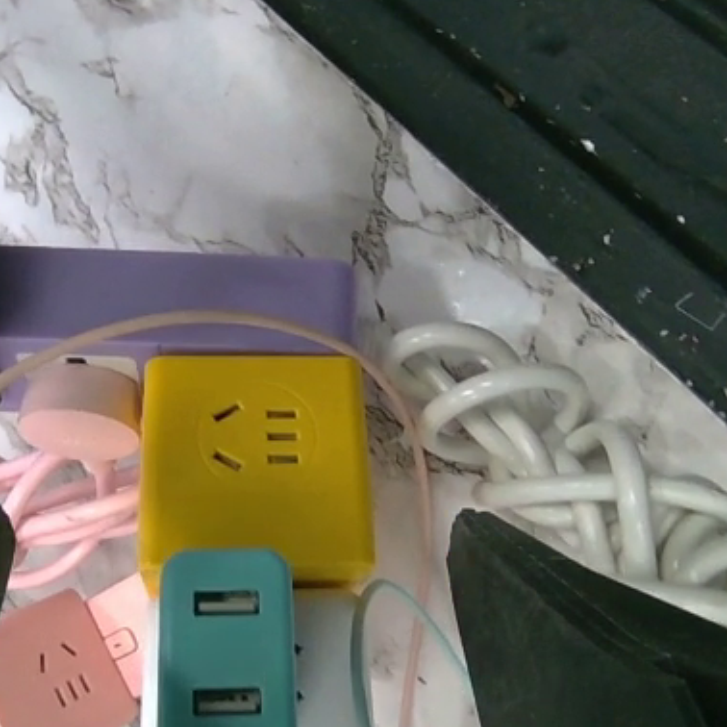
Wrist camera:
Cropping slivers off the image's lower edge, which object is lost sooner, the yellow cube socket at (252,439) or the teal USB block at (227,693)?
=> The teal USB block
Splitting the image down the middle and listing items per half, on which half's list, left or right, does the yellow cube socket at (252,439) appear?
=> Left
